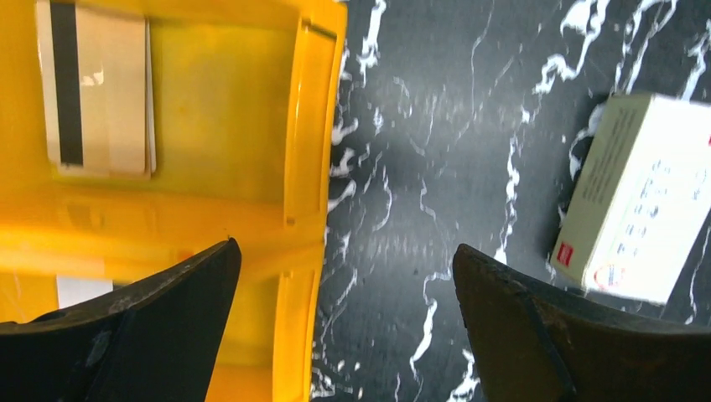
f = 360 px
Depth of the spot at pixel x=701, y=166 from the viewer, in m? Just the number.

0.189

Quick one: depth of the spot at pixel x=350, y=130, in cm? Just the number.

21.6

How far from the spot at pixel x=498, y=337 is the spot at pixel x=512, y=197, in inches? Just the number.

5.7

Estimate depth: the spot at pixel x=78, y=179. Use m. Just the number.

0.213

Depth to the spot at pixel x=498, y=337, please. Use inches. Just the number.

4.1

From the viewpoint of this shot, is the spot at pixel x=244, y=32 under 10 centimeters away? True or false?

False

